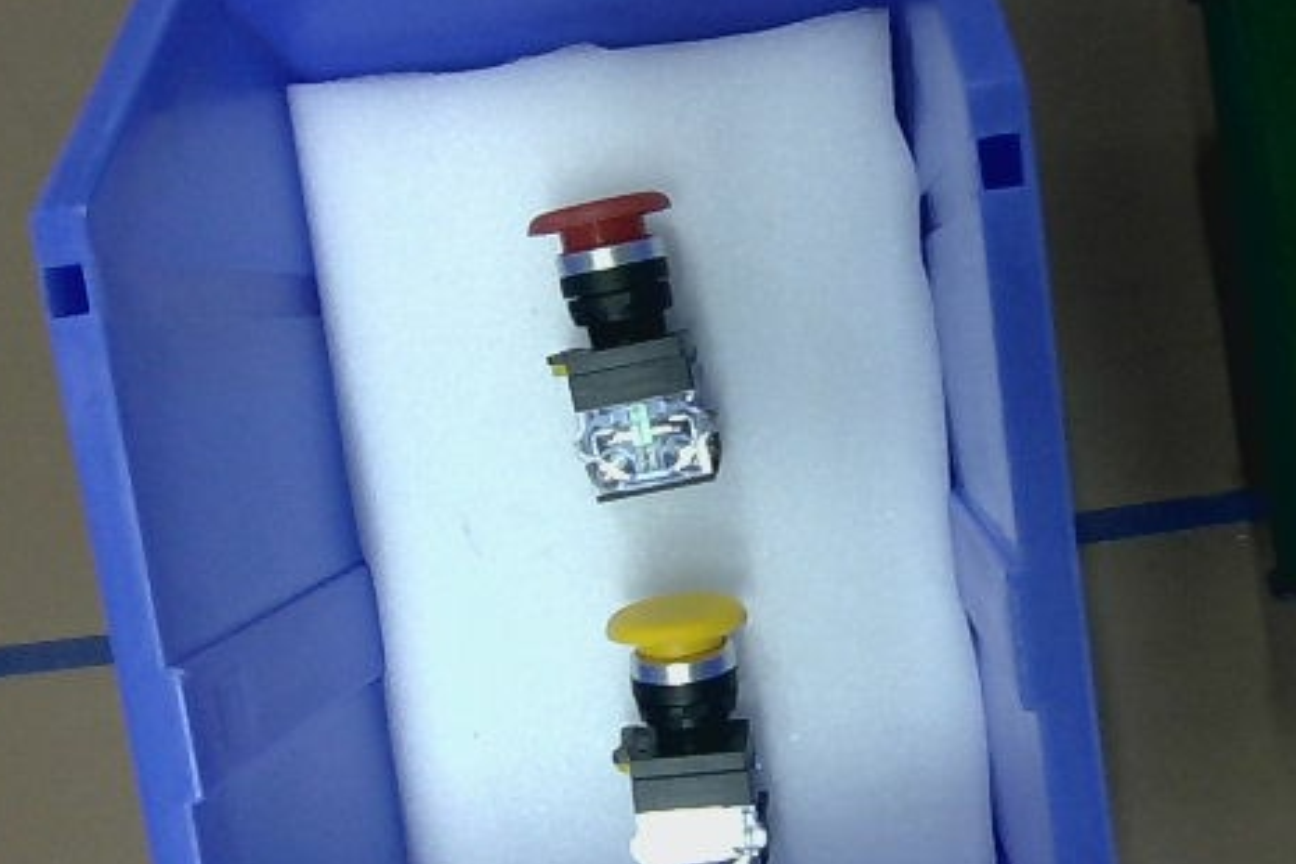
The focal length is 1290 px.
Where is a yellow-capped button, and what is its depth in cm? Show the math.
Pixel: (673, 628)
Edge pixels: (612, 638), (746, 615)
Apparent span = √((746 − 612)² + (638 − 615)²) = 136 px
Actual span ≈ 3.7 cm
Distance = focal length × actual span / apparent span = 1290 × 3.7 / 136 = 35.1 cm
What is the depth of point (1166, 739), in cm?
40.3
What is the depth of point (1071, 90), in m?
0.384
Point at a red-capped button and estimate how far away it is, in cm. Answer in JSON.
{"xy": [592, 224], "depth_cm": 33.3}
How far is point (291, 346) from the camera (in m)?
0.347
